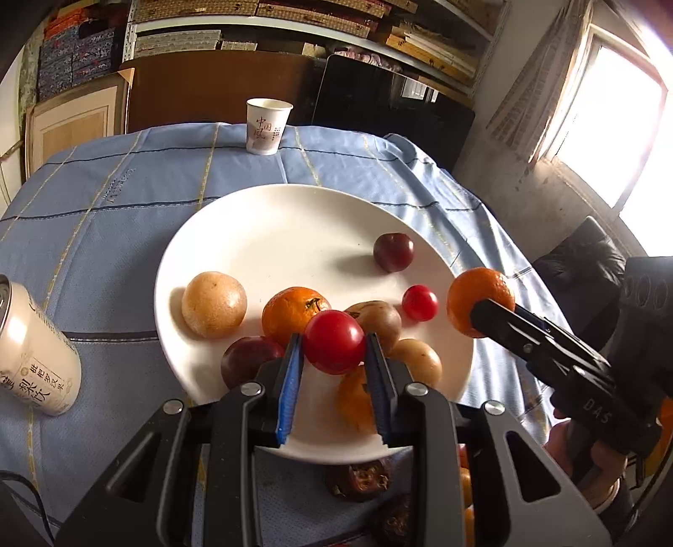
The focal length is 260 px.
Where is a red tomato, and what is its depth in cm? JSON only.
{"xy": [332, 337], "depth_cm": 11.2}
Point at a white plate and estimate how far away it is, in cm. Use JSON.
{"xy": [276, 238], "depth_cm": 24.4}
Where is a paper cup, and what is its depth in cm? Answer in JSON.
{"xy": [267, 115], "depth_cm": 31.6}
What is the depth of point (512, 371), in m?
0.222
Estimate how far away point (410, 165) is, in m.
0.494
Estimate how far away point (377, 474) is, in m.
0.120
